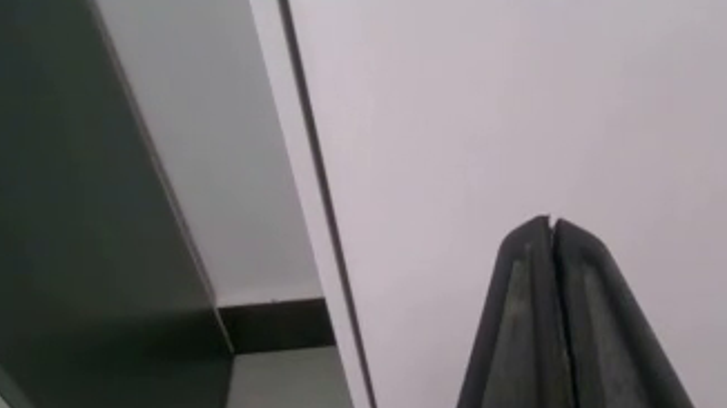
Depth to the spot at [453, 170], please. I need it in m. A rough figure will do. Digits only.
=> 0.33
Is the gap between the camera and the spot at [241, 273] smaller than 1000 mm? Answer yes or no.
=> yes
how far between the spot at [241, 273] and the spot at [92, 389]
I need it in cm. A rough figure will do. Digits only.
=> 25
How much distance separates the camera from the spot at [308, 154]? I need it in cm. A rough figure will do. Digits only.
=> 32
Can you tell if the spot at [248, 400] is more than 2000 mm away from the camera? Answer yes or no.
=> no
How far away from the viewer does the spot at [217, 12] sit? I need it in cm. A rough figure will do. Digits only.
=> 58
